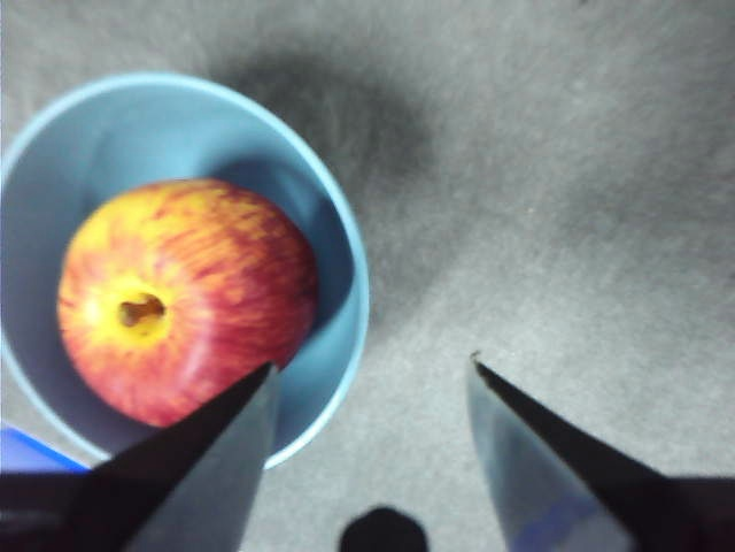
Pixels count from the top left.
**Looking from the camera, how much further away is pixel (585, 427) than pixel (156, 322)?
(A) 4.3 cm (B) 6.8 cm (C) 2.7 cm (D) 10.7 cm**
(A)

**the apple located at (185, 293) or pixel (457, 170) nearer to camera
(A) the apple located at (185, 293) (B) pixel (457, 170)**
(A)

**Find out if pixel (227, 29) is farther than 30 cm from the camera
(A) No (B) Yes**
(A)

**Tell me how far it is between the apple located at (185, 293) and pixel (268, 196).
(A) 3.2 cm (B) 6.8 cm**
(B)

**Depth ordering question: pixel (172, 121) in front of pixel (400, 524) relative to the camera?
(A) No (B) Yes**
(B)

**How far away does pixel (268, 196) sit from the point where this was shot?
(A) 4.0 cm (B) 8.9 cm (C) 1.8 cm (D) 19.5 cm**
(D)

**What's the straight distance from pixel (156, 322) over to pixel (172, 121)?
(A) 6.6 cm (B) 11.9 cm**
(A)

